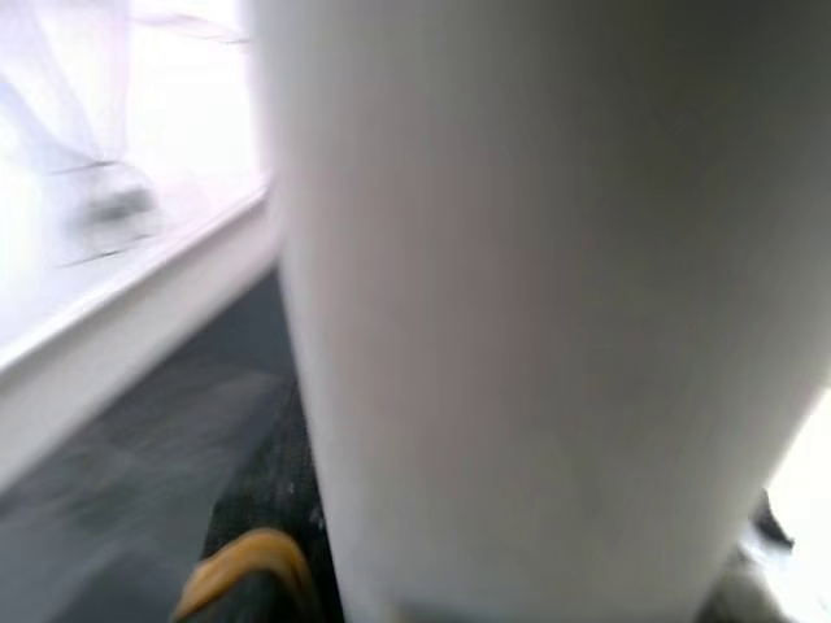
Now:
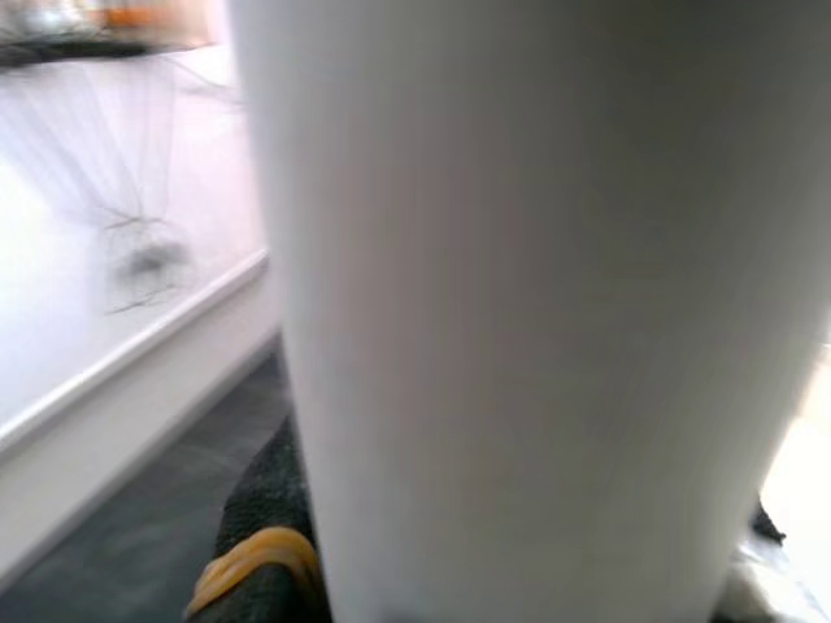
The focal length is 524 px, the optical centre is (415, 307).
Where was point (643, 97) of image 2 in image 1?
out of view
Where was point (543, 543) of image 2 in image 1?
out of view
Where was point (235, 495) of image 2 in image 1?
on the gripper
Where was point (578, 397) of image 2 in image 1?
out of view
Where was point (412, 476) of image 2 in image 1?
out of view
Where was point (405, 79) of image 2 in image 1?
out of view
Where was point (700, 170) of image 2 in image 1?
out of view
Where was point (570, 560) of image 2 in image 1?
out of view
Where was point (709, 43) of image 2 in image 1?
out of view
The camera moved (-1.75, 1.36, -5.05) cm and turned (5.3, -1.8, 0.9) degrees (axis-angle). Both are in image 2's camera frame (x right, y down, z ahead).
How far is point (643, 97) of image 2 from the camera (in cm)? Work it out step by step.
Same point in image 1: out of view, so can't triangulate
Estimated depth ~ 3.8 cm
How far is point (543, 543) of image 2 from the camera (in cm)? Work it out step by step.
Same point in image 1: out of view, so can't triangulate
Estimated depth ~ 5.7 cm
